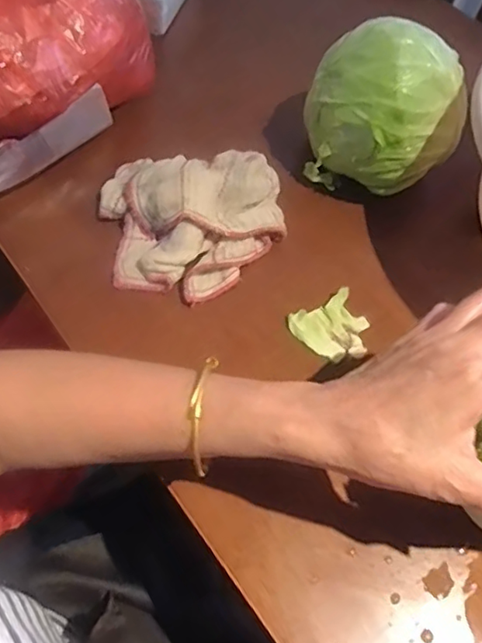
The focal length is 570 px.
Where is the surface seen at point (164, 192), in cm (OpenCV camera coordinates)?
(-6.1, -10.3, 44.5)

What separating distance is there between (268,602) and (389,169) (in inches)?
12.95

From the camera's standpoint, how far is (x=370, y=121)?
0.437 metres

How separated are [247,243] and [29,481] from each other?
14.02 inches

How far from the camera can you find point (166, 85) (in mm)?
583

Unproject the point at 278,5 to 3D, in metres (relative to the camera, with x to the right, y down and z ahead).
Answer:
(0.052, -0.439, 0.758)

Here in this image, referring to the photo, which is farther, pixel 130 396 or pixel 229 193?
pixel 229 193

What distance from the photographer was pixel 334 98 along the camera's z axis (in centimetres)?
44.3

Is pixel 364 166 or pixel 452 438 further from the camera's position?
pixel 364 166

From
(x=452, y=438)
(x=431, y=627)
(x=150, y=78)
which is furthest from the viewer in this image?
(x=150, y=78)

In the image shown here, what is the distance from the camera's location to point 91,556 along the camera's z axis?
50.8 centimetres

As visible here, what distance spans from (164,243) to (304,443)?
0.224 metres

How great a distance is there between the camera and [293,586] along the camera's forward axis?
1.179 feet

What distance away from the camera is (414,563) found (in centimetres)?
36.8

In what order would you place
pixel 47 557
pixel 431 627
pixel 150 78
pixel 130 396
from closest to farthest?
pixel 130 396 → pixel 431 627 → pixel 47 557 → pixel 150 78

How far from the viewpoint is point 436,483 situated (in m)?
0.276

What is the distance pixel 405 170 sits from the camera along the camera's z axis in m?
0.463

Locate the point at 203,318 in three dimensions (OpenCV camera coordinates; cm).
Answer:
(-2.9, -0.3, 44.3)

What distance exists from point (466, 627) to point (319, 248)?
0.914ft

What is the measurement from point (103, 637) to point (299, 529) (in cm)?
13.1

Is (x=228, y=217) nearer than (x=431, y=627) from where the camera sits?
No

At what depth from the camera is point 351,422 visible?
28.2 cm

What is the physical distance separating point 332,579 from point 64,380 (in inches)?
8.06
